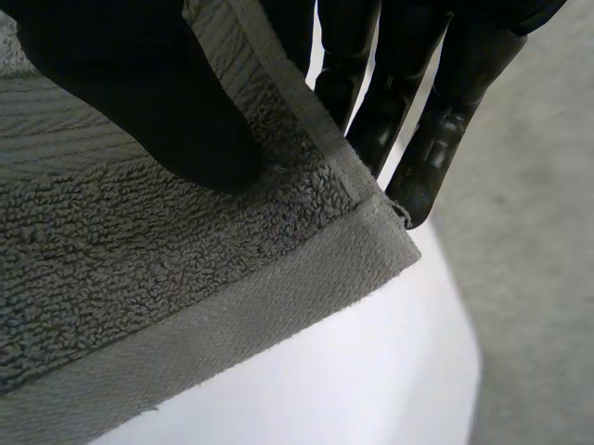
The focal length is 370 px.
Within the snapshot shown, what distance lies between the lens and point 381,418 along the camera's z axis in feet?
0.989

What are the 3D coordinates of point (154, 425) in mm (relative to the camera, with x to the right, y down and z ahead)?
(-61, 91, 160)

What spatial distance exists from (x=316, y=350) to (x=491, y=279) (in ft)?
1.390

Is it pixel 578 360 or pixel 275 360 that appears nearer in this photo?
pixel 275 360

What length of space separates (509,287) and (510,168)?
18.3 centimetres

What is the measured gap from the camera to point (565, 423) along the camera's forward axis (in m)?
0.555

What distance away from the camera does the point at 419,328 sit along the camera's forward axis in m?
0.421

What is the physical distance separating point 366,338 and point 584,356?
0.422 meters

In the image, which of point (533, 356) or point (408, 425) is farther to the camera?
point (533, 356)

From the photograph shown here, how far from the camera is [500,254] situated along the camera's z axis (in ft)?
1.803

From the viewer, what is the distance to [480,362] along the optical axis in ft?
1.908

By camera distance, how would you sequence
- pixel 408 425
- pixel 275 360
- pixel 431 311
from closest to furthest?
pixel 275 360 < pixel 408 425 < pixel 431 311

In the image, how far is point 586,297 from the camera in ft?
1.654

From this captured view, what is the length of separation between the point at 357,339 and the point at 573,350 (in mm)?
428

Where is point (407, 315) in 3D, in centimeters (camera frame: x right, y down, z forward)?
(12.6, 10.6, 40.2)

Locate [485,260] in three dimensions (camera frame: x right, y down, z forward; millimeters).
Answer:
(297, 63, 563)

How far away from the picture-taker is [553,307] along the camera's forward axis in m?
0.529

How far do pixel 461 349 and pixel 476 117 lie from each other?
0.337 m

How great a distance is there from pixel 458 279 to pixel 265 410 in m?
0.476

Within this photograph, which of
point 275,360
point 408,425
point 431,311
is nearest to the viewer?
point 275,360

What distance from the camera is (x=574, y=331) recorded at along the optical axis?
1.710ft

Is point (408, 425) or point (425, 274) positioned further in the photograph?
point (425, 274)

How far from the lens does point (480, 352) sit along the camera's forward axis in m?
0.591
